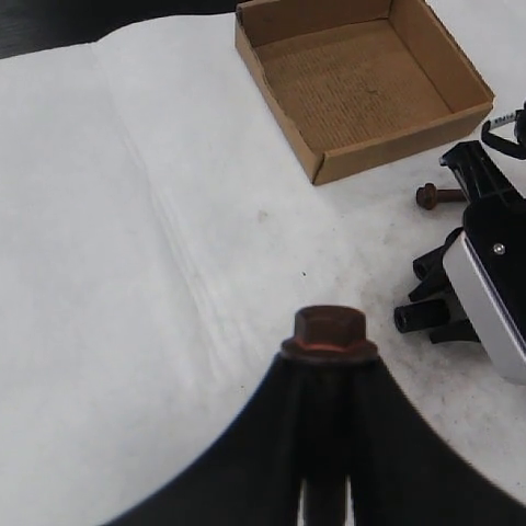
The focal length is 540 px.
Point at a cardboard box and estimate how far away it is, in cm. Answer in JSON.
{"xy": [398, 144], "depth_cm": 39.9}
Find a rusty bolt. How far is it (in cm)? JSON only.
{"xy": [334, 329], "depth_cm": 10.8}
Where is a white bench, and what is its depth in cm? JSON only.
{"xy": [95, 219], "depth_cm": 36.0}
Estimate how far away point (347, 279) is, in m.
0.372
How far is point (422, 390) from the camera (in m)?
0.344
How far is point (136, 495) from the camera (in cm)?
29.0
